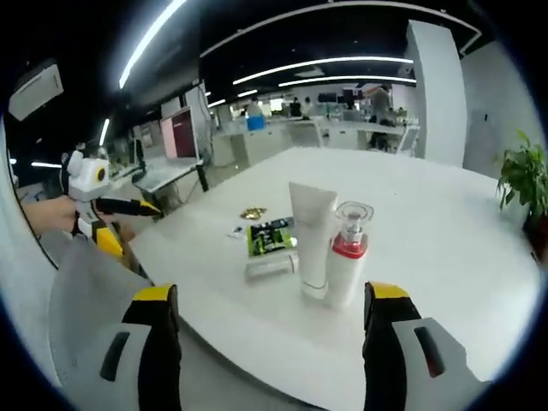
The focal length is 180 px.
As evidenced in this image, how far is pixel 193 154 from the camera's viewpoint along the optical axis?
0.687 metres

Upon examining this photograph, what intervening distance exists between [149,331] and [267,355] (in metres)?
0.204

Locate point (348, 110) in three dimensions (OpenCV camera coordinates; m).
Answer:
(1.785, -2.186, 3.458)

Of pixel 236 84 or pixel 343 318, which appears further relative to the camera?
pixel 236 84

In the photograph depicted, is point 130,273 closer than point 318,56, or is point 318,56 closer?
point 130,273

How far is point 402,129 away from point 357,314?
115.01 inches

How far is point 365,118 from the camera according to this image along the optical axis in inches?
128.90

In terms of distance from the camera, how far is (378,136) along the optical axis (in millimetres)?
2738

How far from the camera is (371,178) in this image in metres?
0.624

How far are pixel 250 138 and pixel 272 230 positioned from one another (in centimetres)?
283.5

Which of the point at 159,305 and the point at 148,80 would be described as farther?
the point at 148,80

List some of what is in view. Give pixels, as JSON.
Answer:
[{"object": "counter", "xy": [445, 231]}]

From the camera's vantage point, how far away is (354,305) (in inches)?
9.16

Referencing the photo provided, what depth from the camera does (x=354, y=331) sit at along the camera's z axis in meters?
0.193

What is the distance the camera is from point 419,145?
194.5 centimetres

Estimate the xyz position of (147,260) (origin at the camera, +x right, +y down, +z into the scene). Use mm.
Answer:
(-335, 148, 396)

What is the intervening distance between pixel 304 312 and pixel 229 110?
5.565 meters

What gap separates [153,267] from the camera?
372mm
